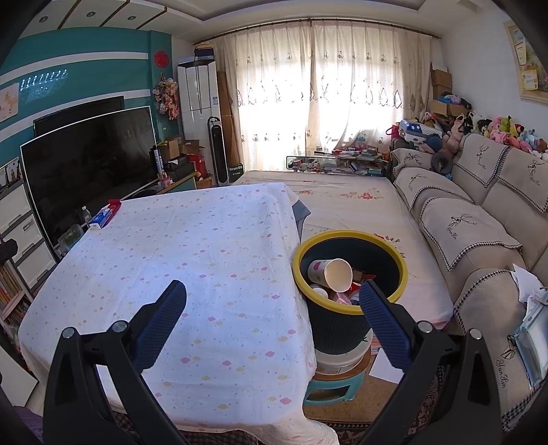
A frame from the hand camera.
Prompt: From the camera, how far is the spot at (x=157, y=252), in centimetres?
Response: About 37.9 centimetres.

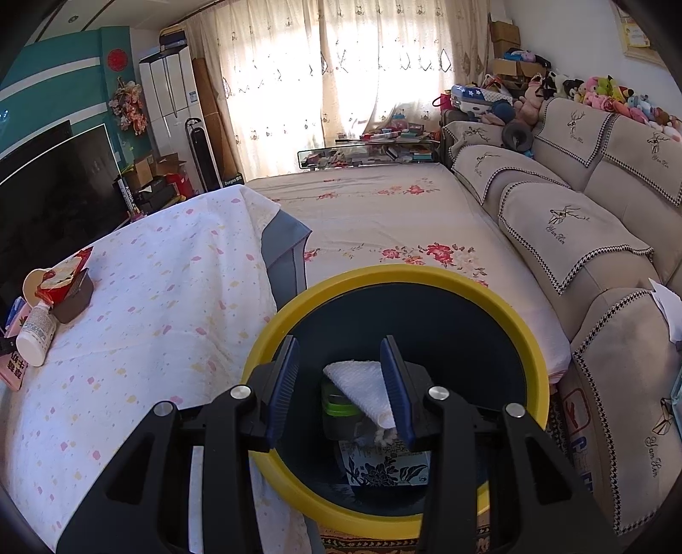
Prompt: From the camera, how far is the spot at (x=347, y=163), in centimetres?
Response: About 218.8 centimetres.

